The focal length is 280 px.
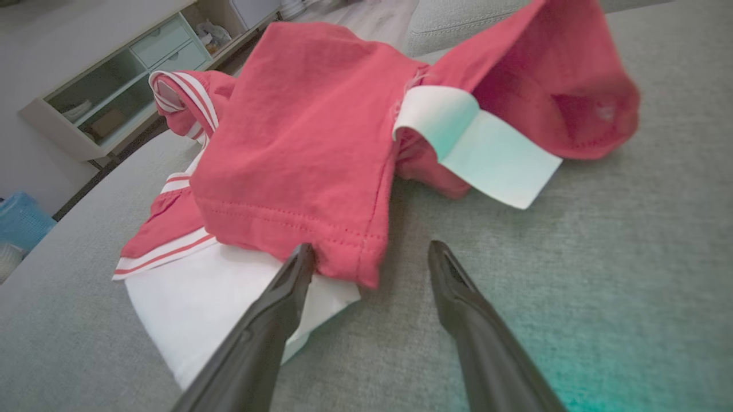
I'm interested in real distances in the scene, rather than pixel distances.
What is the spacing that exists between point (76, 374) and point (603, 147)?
28.0 cm

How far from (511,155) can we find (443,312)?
59 millimetres

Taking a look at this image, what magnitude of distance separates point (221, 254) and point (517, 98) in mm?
151

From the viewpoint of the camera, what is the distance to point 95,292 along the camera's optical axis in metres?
0.194

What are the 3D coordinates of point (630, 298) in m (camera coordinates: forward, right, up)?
(0.076, 0.074, -0.020)

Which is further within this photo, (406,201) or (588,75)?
(406,201)

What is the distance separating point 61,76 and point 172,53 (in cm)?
60.9

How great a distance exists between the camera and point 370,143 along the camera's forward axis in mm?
109

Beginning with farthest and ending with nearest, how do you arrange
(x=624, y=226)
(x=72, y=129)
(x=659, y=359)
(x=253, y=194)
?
1. (x=72, y=129)
2. (x=253, y=194)
3. (x=624, y=226)
4. (x=659, y=359)

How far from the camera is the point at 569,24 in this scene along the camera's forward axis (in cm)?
9.0

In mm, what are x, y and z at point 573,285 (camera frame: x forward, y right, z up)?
(84, 62, -17)

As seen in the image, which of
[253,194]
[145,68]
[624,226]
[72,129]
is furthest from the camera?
[145,68]

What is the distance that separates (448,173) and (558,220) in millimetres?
42

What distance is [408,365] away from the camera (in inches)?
3.47

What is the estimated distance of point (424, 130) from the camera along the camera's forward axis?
0.315ft

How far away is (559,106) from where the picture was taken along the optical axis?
0.342 feet

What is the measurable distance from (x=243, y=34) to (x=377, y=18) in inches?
45.28

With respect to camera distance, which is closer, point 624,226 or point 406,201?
point 624,226

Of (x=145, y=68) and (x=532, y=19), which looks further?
(x=145, y=68)

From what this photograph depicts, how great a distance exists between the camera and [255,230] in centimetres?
12.1

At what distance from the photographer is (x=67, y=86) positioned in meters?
1.380

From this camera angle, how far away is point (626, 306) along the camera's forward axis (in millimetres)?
76

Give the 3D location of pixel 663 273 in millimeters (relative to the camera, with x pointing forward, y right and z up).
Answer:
(77, 85, -13)
